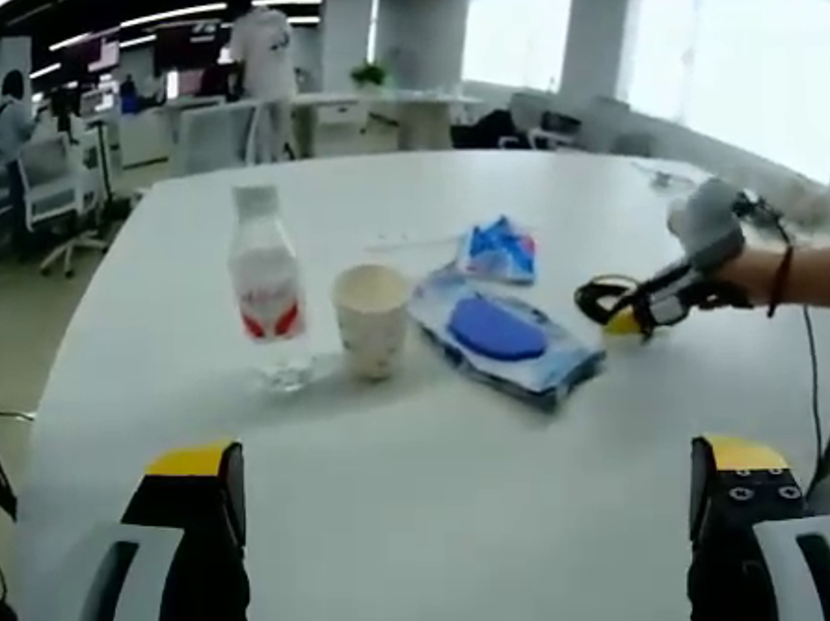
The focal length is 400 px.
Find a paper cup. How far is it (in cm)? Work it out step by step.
Position in the image: (371, 292)
Opposite edges: (371, 264), (371, 378)
Size in pixels = 378 − 264 = 114 px
Physical size ≈ 9.9 cm
Depth = focal length × physical size / size in pixels = 400 × 9.9 / 114 = 34.7 cm
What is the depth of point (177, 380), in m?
0.30
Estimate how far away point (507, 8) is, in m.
3.35
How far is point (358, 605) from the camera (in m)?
0.17
